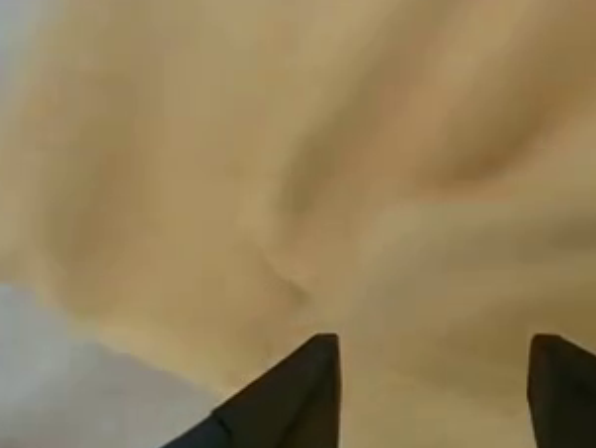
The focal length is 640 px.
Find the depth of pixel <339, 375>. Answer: about 3.8 in
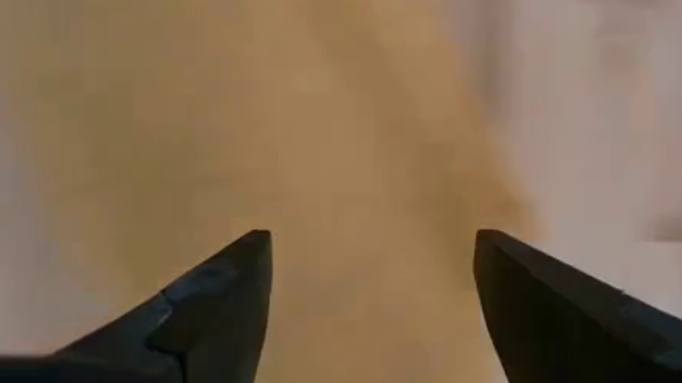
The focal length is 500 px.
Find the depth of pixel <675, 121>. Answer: about 9.1 in
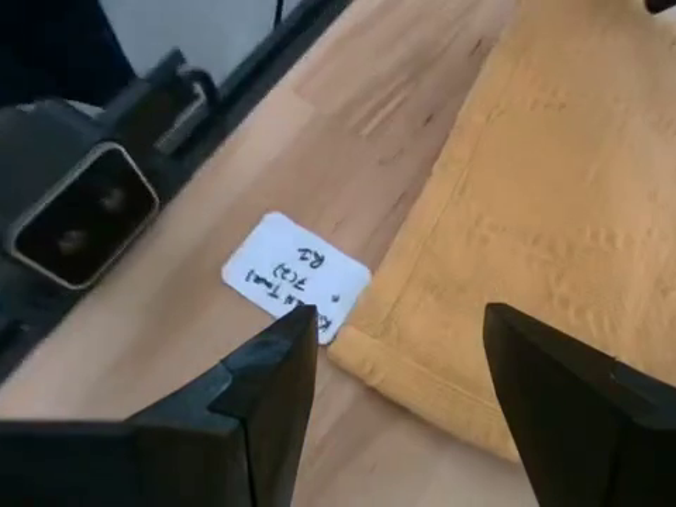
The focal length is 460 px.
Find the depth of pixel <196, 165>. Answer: about 7.8 in
